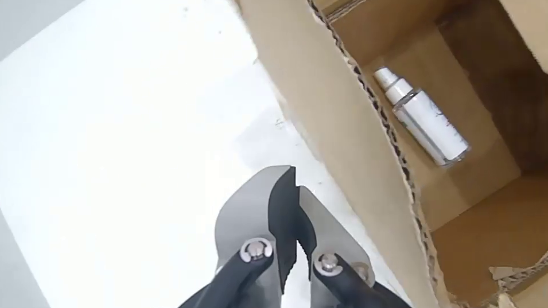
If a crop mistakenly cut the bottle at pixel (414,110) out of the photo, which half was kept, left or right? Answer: Left
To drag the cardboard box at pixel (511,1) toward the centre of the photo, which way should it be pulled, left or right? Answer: Left
